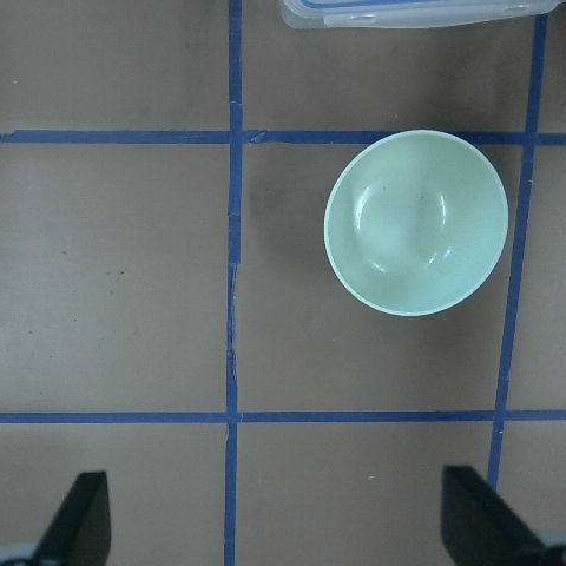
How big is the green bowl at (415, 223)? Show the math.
True size ≈ 13.5 cm
Edge pixels: (416, 131), (416, 315)
Size in the image = 315 − 131 = 184 px
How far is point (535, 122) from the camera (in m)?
0.443
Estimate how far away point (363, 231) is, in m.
0.455
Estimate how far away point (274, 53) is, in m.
0.430
